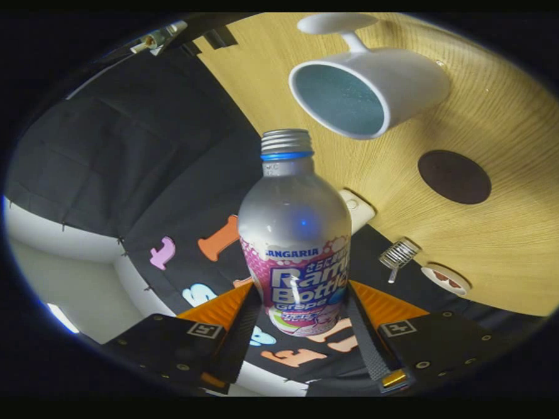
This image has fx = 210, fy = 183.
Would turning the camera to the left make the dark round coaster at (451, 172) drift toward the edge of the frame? Yes.
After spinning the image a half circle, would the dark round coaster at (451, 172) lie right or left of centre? Left.
